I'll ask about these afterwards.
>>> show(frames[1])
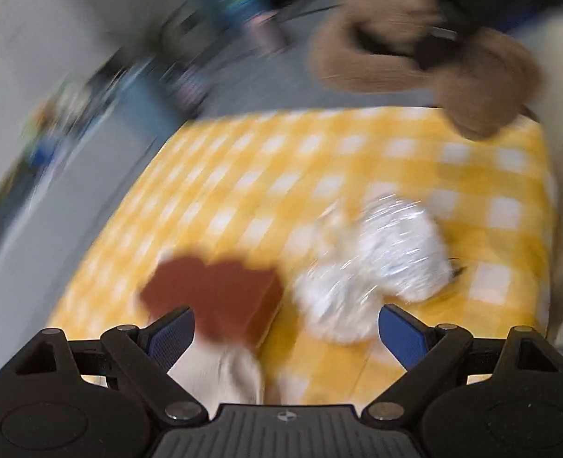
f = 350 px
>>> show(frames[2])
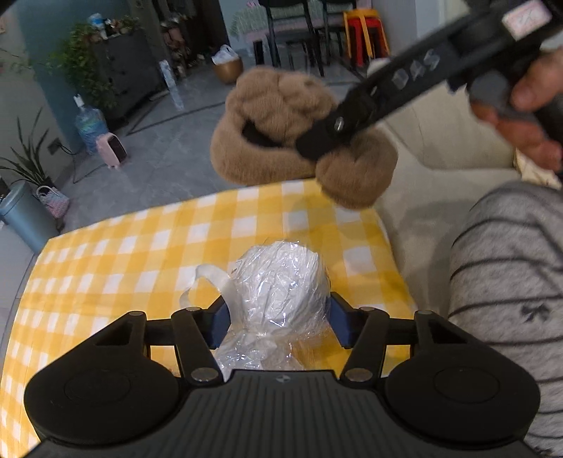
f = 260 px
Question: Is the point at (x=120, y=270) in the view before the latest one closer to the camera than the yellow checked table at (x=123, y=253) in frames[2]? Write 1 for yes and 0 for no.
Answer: 0

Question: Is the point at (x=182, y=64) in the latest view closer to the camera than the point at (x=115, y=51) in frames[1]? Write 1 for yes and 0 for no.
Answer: 0

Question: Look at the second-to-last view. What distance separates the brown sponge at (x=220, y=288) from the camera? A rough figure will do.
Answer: 26 cm

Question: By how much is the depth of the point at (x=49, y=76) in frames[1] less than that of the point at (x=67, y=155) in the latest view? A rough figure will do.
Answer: 22 cm

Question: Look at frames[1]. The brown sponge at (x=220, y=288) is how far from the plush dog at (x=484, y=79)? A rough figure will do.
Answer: 23 cm

